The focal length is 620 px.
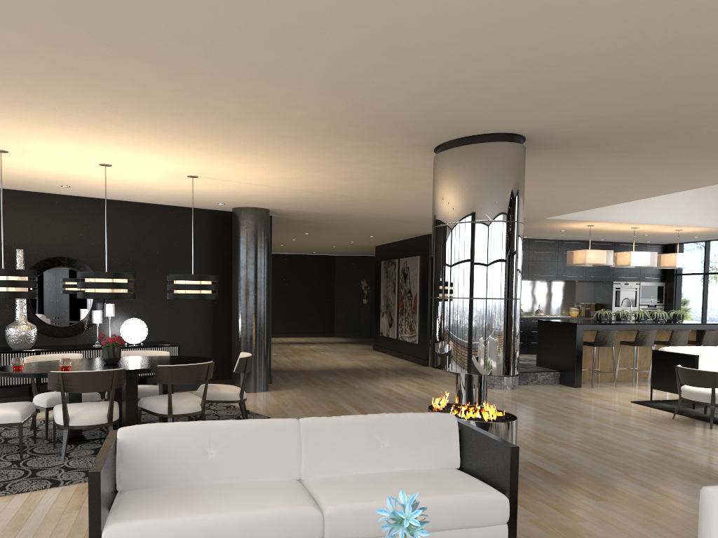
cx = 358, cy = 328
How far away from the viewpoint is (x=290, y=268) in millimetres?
20160

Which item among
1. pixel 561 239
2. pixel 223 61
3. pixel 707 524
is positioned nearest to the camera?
pixel 707 524

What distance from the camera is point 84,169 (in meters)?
6.37

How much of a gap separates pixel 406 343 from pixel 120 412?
27.3 ft

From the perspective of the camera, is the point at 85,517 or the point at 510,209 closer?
the point at 85,517

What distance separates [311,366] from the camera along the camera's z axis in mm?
12509

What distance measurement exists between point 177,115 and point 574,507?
3.96 meters

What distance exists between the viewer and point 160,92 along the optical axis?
3.82 m

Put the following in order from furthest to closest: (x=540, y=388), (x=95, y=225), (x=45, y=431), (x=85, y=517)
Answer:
1. (x=540, y=388)
2. (x=95, y=225)
3. (x=45, y=431)
4. (x=85, y=517)

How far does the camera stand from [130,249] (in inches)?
340

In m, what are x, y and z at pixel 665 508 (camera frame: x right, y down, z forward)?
(2.20, 1.30, 4.46)

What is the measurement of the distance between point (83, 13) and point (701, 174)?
570cm

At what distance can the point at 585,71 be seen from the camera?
335 centimetres

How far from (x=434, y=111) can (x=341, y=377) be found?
289 inches

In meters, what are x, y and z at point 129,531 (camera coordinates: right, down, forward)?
(-0.98, 0.87, 2.65)

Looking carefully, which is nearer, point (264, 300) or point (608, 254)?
point (264, 300)

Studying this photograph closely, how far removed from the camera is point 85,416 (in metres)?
5.44

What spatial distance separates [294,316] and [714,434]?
1481 cm

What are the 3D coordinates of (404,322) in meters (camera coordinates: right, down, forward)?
(1.04, -0.13, 13.96)

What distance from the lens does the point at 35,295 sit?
5.66 metres

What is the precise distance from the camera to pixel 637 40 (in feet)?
9.67

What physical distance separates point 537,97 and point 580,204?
487 centimetres
